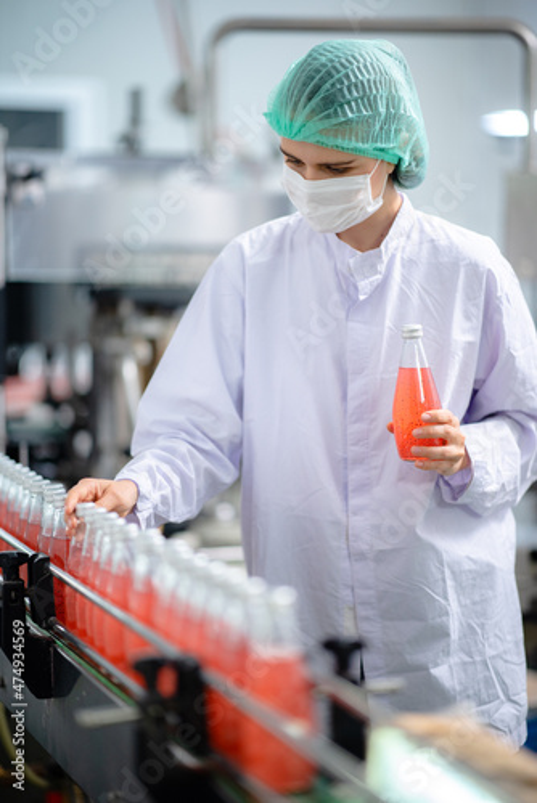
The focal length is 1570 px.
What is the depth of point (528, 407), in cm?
254.1
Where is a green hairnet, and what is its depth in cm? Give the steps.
Pixel: (354, 105)
Edges: (286, 73), (426, 140)
Apparent size = sqrt((426 - 286)**2 + (140 - 73)**2) = 155 px
Physical size ~ 24.1 cm
Distance = focal length * physical size / apparent size = 1570 * 24.1 / 155 = 244.1 cm
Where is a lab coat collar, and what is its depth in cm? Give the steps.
Pixel: (375, 257)
Edges: (349, 278), (412, 206)
Apparent size = sqrt((412 - 349)**2 + (278 - 206)**2) = 96 px
Physical size ~ 15.5 cm
Distance = focal length * physical size / apparent size = 1570 * 15.5 / 96 = 253.5 cm
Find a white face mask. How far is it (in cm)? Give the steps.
Pixel: (333, 199)
Edges: (285, 190), (381, 204)
Apparent size = sqrt((381 - 285)**2 + (204 - 190)**2) = 97 px
Physical size ~ 15.3 cm
Distance = focal length * physical size / apparent size = 1570 * 15.3 / 97 = 247.6 cm
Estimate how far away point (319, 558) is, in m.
2.55
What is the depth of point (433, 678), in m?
2.50
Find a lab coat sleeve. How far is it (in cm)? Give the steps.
Pixel: (193, 403)
Edges: (161, 522), (235, 246)
Apparent size = sqrt((235 - 161)**2 + (522 - 246)**2) = 286 px
Physical size ~ 47.2 cm
Distance = focal length * physical size / apparent size = 1570 * 47.2 / 286 = 259.1 cm
